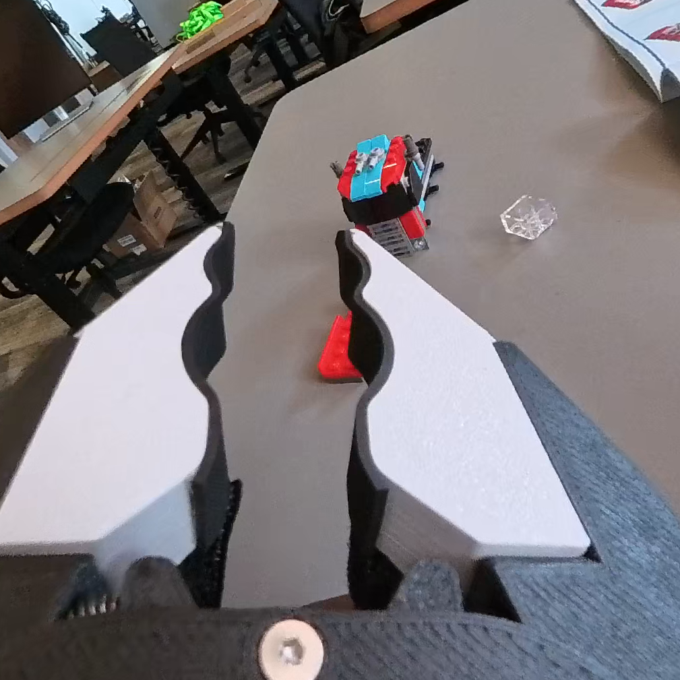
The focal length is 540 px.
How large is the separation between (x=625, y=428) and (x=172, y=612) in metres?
0.156

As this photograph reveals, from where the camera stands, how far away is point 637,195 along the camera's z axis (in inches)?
9.32

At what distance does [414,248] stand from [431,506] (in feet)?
0.719

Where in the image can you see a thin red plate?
[336,353]

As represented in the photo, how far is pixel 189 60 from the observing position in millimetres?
2408

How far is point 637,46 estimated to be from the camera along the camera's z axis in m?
0.298

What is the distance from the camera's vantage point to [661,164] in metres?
0.243

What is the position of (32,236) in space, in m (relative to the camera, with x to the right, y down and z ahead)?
(-1.055, -0.362, 1.726)

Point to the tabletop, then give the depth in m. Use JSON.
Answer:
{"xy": [627, 371], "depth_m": 0.187}

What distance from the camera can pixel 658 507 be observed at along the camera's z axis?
0.248ft

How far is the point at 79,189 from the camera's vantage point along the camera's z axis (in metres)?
1.506

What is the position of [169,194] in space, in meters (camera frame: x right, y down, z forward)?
(-1.132, -0.972, 3.356)

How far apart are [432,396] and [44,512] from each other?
0.056 metres

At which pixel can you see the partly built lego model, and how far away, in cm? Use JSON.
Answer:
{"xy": [389, 195], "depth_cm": 25.4}

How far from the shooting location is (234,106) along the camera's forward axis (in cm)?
263.3

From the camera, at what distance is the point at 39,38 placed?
74.26 inches

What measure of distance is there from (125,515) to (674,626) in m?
0.062
